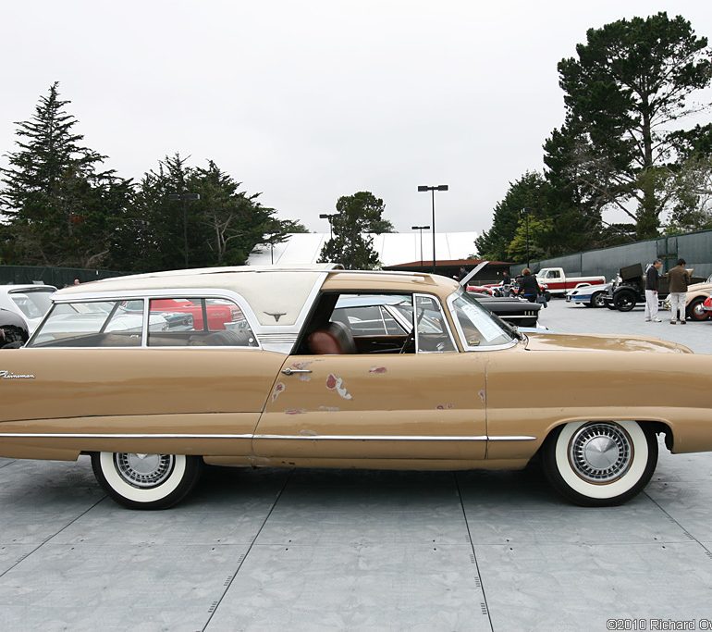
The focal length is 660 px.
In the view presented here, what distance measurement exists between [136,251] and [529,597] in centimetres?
7379

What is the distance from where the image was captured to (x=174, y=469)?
434 centimetres

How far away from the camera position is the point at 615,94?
50094 millimetres

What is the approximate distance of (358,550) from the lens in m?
3.64

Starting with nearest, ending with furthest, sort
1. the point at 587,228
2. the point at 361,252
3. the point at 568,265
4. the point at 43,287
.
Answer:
the point at 43,287, the point at 568,265, the point at 587,228, the point at 361,252

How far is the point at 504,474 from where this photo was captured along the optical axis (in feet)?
16.4

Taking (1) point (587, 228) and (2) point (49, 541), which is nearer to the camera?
(2) point (49, 541)

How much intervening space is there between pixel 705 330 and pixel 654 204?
3809 cm

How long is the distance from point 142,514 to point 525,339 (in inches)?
113

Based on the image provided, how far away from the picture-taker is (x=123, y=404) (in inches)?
167

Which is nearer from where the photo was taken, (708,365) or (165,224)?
(708,365)

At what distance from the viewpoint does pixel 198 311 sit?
4.50m

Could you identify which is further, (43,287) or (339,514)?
(43,287)

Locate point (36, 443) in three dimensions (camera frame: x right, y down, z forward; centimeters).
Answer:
(-208, 83, 431)

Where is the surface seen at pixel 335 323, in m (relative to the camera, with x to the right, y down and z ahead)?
(-0.15, 0.05, 4.93)

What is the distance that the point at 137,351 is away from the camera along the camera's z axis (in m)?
4.31

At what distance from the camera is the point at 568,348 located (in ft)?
14.4

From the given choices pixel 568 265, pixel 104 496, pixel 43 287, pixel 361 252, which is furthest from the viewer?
pixel 361 252

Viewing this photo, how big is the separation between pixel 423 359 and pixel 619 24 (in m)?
56.2

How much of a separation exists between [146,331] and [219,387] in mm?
664

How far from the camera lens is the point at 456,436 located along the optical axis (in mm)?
4008

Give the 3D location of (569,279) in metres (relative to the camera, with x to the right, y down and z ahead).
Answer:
(12.96, -2.19, 40.34)

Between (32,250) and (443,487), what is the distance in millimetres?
61899
